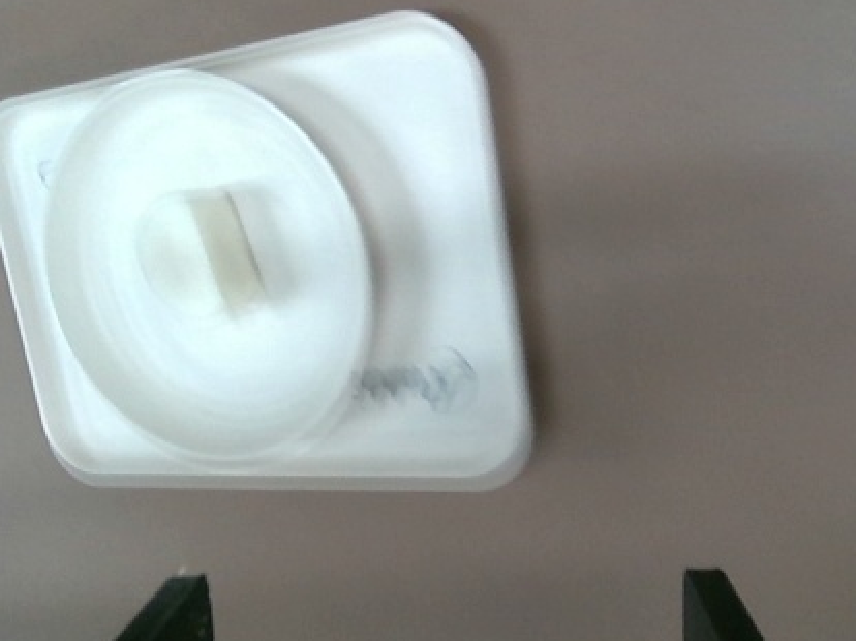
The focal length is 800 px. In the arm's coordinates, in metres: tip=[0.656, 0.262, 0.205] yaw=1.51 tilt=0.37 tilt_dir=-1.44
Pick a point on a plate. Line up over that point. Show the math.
Plate: pixel (102, 156)
Going straight down, the gripper lands at: (641, 345)
Error right in the picture ~ -0.290 m
Error up in the picture ~ 0.085 m
Picture right, in the arm's axes = (cos(yaw), sin(yaw)) = (cos(1.51), sin(1.51)) = (0.061, 0.998)
Picture up, in the arm's axes = (-sin(yaw), cos(yaw)) = (-0.998, 0.061)
Move = error right * picture right + error up * picture up = -0.290 * (0.061, 0.998) + 0.085 * (-0.998, 0.061) = (-0.103, -0.284) m
Goal = tip + move = (0.656, 0.262) + (-0.103, -0.284) = (0.553, -0.022) m
Distance to move = sqrt((-0.103)**2 + (-0.284)**2) = 0.302 m
Lined up to begin with (within 0.02 m)? 0.302 >= 0.02, so no
